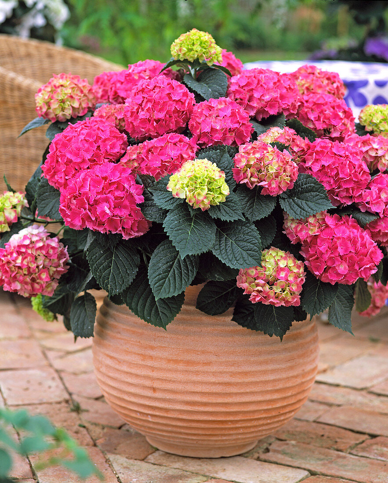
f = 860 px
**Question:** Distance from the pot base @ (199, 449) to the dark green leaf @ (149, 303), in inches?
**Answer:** Around 16.3 inches.

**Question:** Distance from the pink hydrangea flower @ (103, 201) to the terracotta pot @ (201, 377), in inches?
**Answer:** Around 16.4 inches.

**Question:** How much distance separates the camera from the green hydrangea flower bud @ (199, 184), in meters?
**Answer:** It's roughly 1.531 meters from the lens.

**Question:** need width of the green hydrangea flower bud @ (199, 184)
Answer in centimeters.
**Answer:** Something like 10.7 centimeters.

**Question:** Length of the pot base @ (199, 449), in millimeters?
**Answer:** Around 228 millimeters long.

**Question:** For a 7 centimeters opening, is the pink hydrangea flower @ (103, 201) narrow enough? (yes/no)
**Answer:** no

